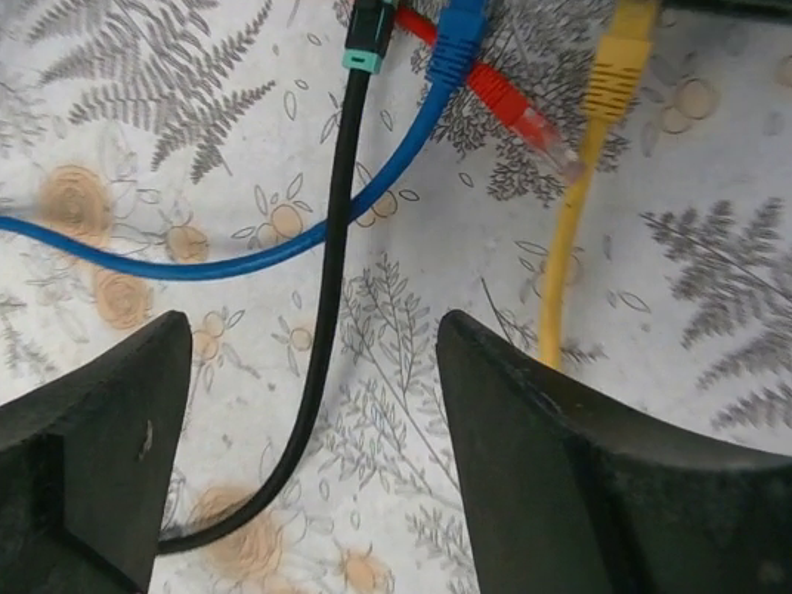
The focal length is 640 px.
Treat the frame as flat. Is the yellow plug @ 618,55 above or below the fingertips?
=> Above
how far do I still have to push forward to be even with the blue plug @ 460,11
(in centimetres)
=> Roughly 8.7 centimetres
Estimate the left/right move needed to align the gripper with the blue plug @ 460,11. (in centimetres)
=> Right 4.2 centimetres
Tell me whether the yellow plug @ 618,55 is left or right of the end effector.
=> Right
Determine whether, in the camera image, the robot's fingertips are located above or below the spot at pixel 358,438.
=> Above
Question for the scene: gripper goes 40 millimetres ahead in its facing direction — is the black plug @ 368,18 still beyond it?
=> Yes
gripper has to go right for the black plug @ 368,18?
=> Yes
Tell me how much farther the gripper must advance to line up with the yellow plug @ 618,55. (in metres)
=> Roughly 0.066 metres
